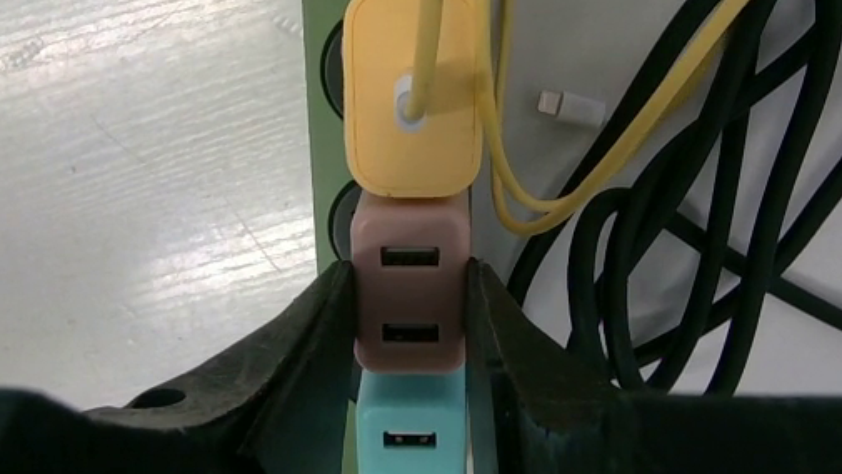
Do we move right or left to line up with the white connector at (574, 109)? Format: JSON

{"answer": "right"}

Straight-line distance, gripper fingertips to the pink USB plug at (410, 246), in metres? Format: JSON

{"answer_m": 0.013}

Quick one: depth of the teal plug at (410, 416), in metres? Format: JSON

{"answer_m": 0.146}

